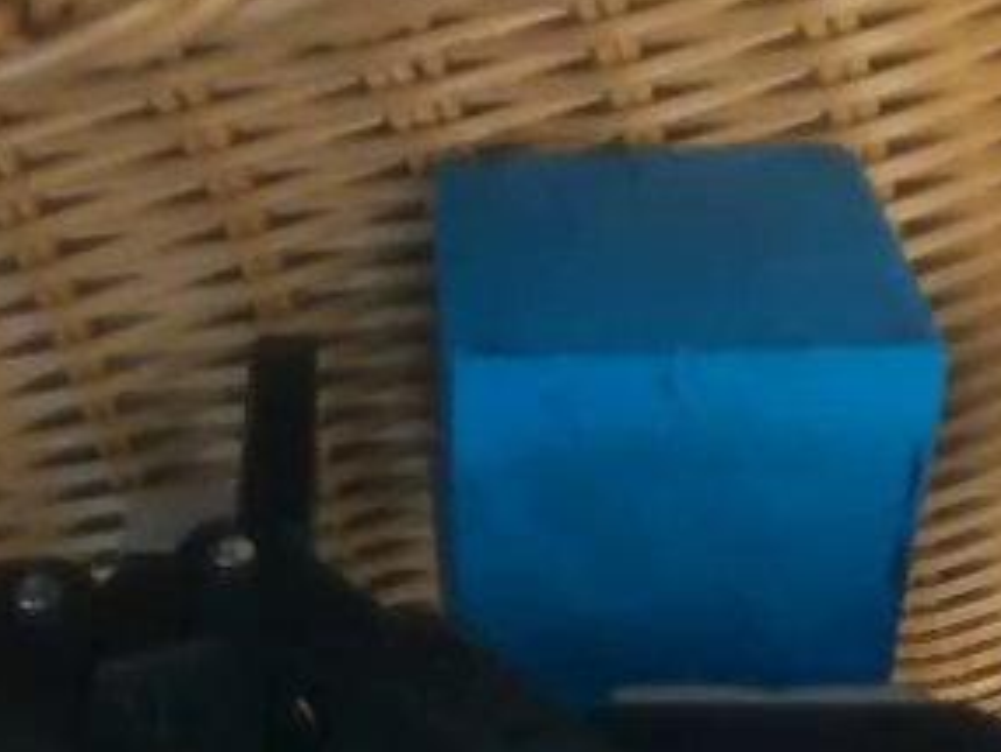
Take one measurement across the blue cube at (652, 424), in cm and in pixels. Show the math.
True size ≈ 5.0 cm
Endpoints: (447, 429), (937, 418)
Size in pixels = √((937 − 447)² + (429 − 418)²) = 490 px
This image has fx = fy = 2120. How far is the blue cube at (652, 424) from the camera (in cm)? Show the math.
Depth = focal length × true size / size in pixels = 2120 × 5.0 / 490 = 21.6 cm
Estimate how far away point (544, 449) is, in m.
0.216
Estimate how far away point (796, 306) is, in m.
0.219
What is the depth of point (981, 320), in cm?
27.0
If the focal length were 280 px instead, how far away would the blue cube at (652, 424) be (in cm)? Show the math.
Depth = focal length × true size / size in pixels = 280 × 5.0 / 490 = 2.9 cm
